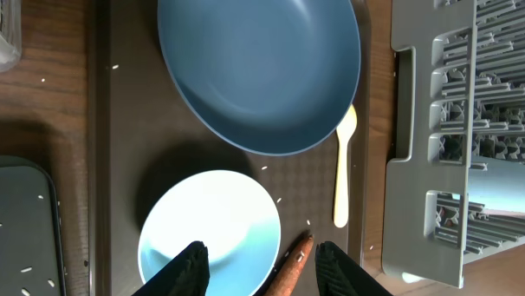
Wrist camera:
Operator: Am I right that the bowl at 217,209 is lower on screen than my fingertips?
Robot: no
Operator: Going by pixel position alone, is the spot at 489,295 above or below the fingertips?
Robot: below
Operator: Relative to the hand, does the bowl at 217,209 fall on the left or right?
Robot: left
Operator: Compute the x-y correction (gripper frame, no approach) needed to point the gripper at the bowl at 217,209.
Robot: 4.2 centimetres left, 9.4 centimetres down
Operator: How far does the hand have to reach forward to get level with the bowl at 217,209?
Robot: about 15.2 centimetres
